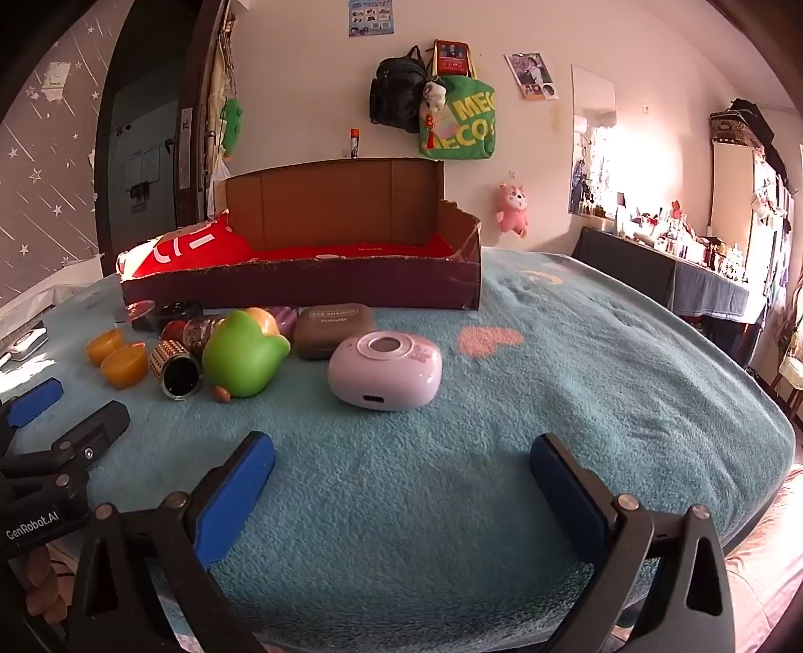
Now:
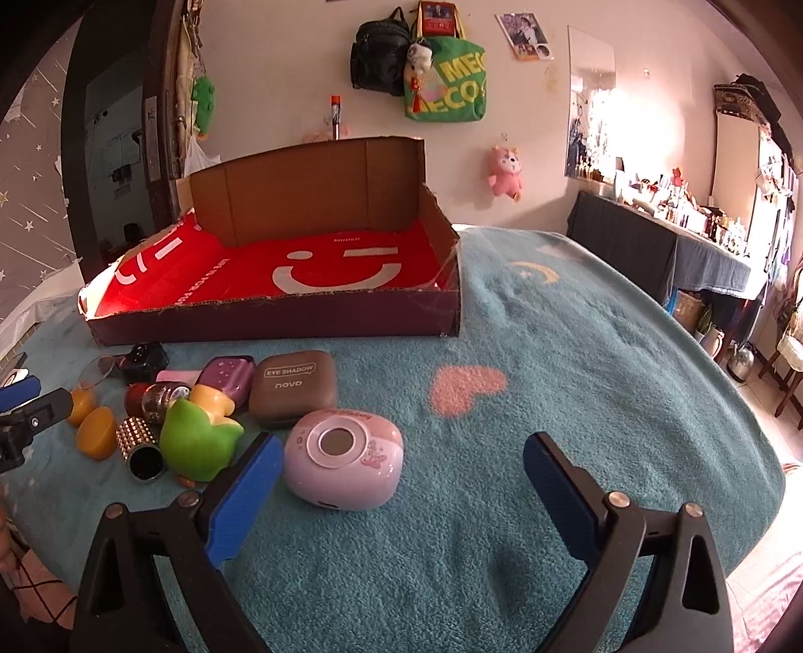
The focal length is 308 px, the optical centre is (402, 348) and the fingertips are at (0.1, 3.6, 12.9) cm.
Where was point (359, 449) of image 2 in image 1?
[406, 349]
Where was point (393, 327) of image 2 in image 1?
[422, 297]
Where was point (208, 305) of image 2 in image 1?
[256, 265]
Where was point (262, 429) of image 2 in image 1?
[302, 359]
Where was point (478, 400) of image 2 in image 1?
[500, 346]
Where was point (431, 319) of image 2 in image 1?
[455, 292]
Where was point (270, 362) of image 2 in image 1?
[314, 308]
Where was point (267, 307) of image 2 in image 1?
[312, 269]
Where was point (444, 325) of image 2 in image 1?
[467, 298]
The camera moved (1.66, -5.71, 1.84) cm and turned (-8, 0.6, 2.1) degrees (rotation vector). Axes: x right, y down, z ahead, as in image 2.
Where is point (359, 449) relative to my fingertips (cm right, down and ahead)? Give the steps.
Same point in image 1: (406, 349)
Lens distortion: small
With the camera's turn undone = (406, 349) rotated by (8, -0.6, -2.1) degrees = (402, 306)
Parallax in y = 306 - 449 = -143 px
Pixels from centre = 306 - 348 = -42 px
Depth = (focal length · move down - pixels from centre · move ahead) / parallax = (308 · (-5.71) - (-42) · 1.84) / (-143) = (-1758.68 - (-77.28)) / (-143) = -1681.4 / (-143) = 11.8 cm
Right of the camera ≈ -1.7 cm
Down from the camera ≈ 4.0 cm
Offset = (right, down, depth) - fingertips = (-1.7, 4.0, 11.8) - (0.1, 3.6, 12.9) = (-1.8, 0.4, -1.1) cm
Would closing now pinch that exact spot? yes
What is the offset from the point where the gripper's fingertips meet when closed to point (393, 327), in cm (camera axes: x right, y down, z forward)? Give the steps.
Same point in image 1: (422, 297)
Lens distortion: small
With the camera's turn undone = (422, 297) rotated by (8, -0.6, -2.1) degrees = (417, 251)
Parallax in y = 251 - 327 = -76 px
Pixels from centre = 251 - 348 = -97 px
Depth = (focal length · move down - pixels from centre · move ahead) / parallax = (308 · (-5.71) - (-97) · 1.84) / (-76) = (-1758.68 - (-178.48)) / (-76) = -1580.2 / (-76) = 20.8 cm
Right of the camera = (x - centre x) · depth / focal length = (393 - 402) · 20.8 / 308 = -0.6 cm
Down from the camera = (y - centre y) · depth / focal length = (327 - 348) · 20.8 / 308 = -1.4 cm
Offset = (right, down, depth) - fingertips = (-0.6, -1.4, 20.8) - (0.1, 3.6, 12.9) = (-0.7, -5.0, 7.9) cm
Would closing now pinch that exact spot? no
